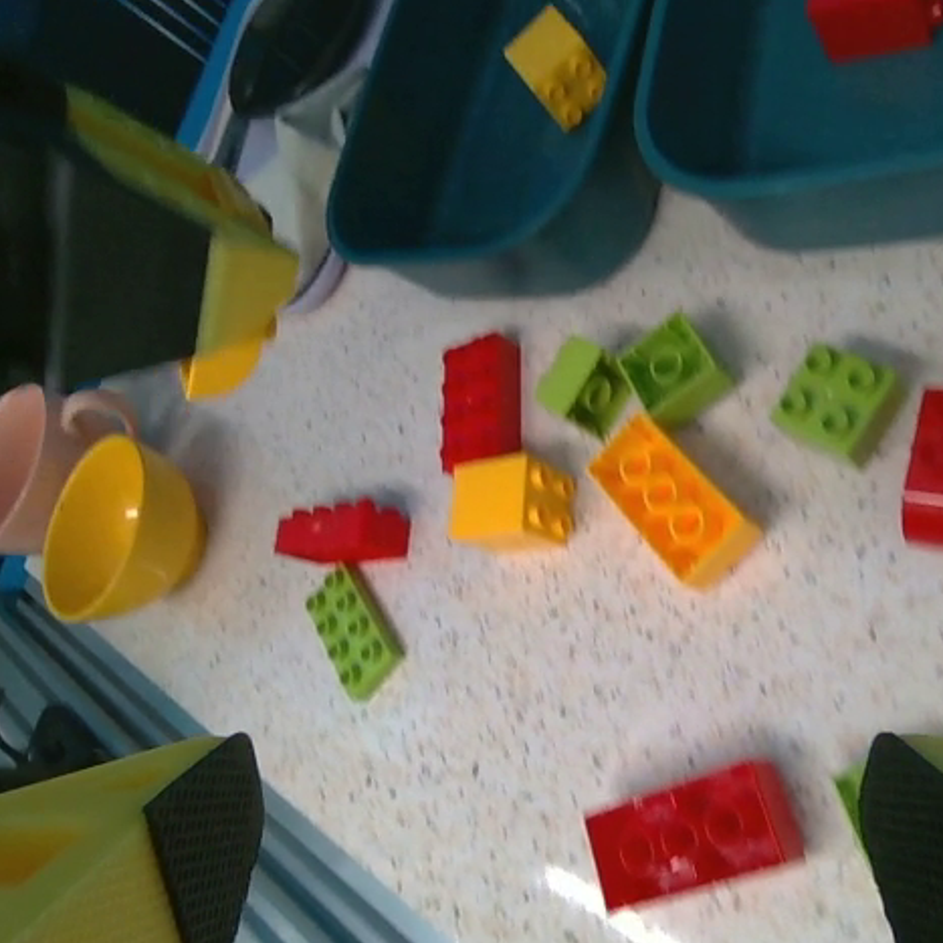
**Question:** Suppose the frame were flipped horizontally; would the light green lego at (364, 647) then be rightward of the yellow block at (511, 503)?
**Answer:** Yes.

**Question:** Trimming the picture from its right side, which would disappear sooner: the yellow block at (511, 503) or the light green lego at (364, 647)?
**Answer:** The yellow block.

